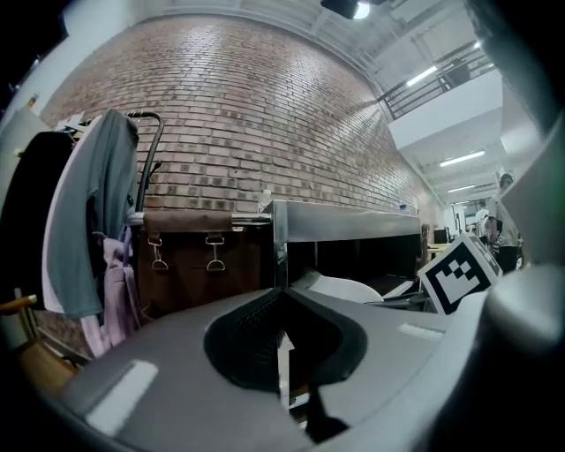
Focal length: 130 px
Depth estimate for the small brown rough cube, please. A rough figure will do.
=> I can't see the small brown rough cube here.
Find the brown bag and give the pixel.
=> (199, 266)
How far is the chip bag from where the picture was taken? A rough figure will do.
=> I don't see any chip bag in this image.
